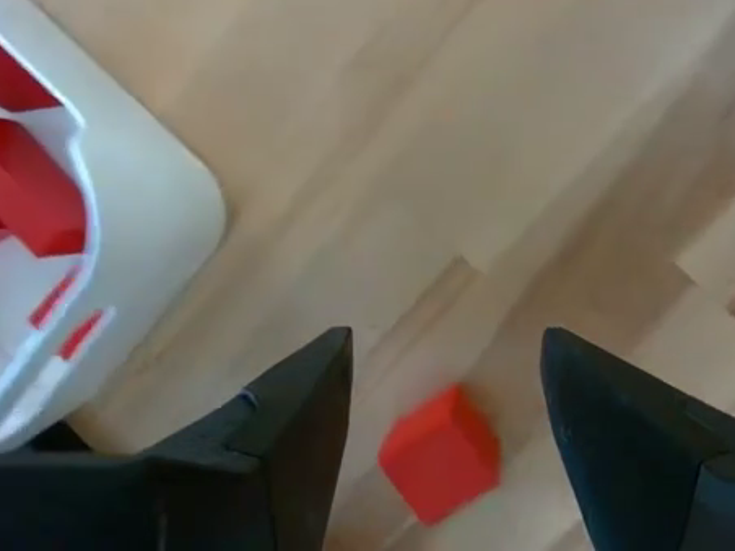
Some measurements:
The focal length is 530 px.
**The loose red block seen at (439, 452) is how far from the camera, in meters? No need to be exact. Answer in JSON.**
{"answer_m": 0.17}

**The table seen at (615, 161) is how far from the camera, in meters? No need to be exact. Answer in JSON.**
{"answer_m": 0.18}

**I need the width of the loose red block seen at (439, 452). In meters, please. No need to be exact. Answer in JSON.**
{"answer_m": 0.04}

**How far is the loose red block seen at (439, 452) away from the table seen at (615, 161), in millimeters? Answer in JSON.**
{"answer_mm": 115}

